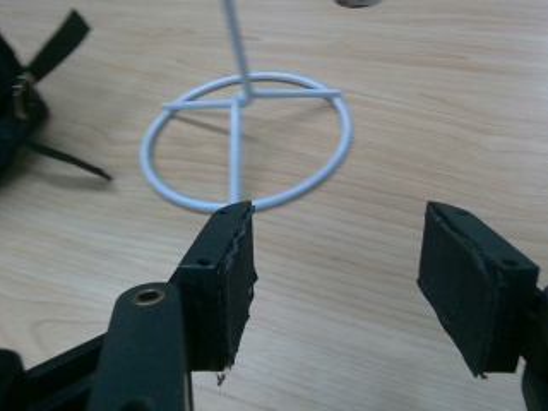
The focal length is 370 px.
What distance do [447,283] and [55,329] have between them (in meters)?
0.170

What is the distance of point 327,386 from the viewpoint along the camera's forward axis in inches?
5.49

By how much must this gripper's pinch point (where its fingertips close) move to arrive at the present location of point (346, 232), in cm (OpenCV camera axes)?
(1.8, 0.7, 7.3)

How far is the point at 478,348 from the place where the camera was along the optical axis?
71mm

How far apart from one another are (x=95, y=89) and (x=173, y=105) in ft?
0.303

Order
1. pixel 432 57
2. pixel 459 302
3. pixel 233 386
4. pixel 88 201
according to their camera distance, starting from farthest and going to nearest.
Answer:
pixel 432 57
pixel 88 201
pixel 233 386
pixel 459 302

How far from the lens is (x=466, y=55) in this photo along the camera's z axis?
273mm

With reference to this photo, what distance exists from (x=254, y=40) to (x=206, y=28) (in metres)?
0.061

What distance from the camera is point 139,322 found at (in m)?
0.063

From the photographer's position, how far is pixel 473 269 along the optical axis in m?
0.072

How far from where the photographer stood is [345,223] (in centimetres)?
18.8

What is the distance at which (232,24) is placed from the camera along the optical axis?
18.7cm

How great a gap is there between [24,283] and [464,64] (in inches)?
12.22

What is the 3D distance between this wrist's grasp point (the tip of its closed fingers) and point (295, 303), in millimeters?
65

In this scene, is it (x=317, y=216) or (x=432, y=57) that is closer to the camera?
(x=317, y=216)

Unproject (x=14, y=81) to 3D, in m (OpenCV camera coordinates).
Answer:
(-0.170, -0.082, 0.259)

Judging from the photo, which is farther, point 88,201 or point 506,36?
point 506,36

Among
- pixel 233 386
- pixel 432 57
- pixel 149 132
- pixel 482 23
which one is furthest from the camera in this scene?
pixel 482 23

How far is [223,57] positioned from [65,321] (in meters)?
0.234

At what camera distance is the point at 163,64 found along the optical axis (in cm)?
32.6

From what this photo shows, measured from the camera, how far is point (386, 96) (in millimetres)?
253

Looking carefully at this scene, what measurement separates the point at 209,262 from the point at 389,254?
0.120m

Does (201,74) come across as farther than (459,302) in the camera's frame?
Yes

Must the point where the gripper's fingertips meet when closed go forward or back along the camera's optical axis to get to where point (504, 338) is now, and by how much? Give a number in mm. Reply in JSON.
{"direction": "back", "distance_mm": 43}

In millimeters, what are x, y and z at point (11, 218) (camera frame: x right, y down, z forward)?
(-151, 7, 227)

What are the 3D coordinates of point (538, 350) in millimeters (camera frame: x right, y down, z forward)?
(47, 26, 62)

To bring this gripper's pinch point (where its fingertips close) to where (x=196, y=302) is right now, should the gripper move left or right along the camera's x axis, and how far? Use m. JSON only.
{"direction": "left", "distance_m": 0.033}
